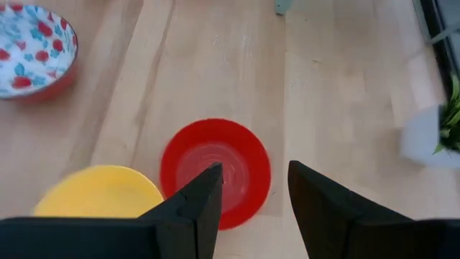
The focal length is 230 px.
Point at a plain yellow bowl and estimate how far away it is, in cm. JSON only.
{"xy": [108, 191], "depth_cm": 24.9}
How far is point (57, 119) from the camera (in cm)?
27.6
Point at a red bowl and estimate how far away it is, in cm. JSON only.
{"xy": [214, 140], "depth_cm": 28.9}
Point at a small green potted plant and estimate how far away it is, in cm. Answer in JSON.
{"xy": [430, 136], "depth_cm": 29.5}
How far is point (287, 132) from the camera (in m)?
0.326
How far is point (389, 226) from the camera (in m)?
0.046
